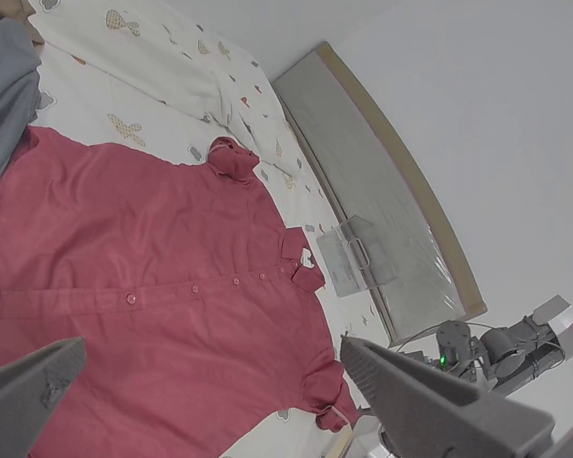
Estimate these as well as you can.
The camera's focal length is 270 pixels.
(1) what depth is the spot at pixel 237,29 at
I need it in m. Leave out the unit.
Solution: 1.013
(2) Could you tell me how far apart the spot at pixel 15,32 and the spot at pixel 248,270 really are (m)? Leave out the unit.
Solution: 0.510
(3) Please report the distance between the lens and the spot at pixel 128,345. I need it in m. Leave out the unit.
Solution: 0.259
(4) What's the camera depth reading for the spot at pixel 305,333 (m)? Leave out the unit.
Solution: 0.582
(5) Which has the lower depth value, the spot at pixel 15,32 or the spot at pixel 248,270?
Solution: spot at pixel 15,32
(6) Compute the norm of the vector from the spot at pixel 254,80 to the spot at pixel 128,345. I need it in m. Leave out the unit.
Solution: 1.082
